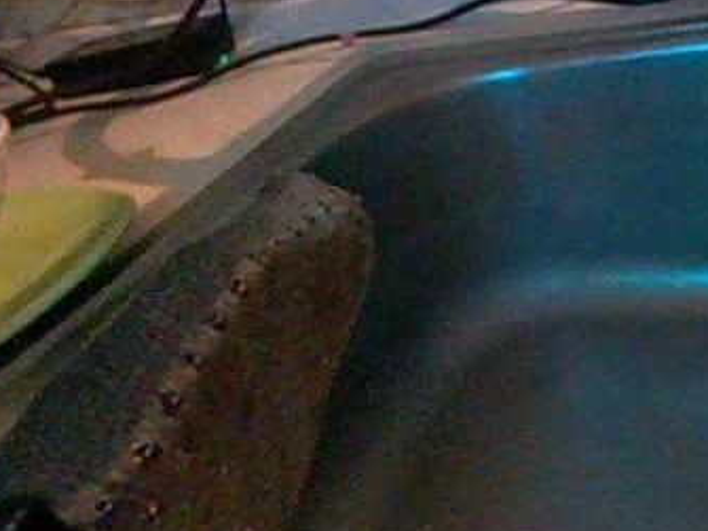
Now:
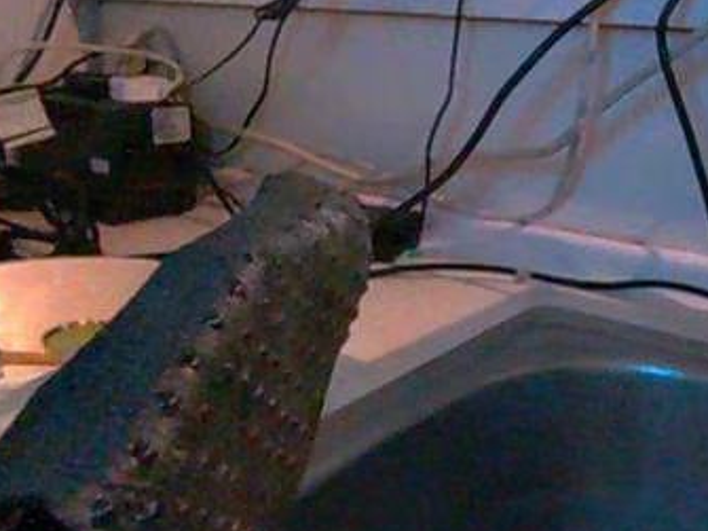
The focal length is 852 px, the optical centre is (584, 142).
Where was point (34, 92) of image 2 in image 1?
out of view
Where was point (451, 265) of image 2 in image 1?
[269, 51]
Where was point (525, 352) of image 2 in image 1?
[371, 99]
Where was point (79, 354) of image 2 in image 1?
on the gripper
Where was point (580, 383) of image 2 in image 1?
[434, 110]
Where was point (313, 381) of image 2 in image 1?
on the gripper
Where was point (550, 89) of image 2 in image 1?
out of view
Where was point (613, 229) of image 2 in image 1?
out of view
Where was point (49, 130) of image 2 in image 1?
out of view
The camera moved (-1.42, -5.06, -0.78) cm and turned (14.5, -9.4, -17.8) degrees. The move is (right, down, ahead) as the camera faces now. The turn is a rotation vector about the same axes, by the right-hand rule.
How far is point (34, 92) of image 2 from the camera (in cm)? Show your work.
Same point in image 1: out of view, so can't triangulate
Depth by eye ≈ 74.9 cm
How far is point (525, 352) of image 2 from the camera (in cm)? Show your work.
Same point in image 1: (371, 99)
Lens distortion: small
With the camera's turn undone = (371, 99) rotated by (-14.5, 9.4, 17.8) degrees = (502, 271)
Parallax in y = 271 - 352 = -81 px
Pixels from centre = 271 - 142 = 129 px
Depth = (focal length × move down - pixels from centre × move ahead) / parallax = (852 × (-5.06) - 129 × (-0.78)) / (-81) = (-4311.12 - (-100.62)) / (-81) = -4210.5 / (-81) = 52.0 cm
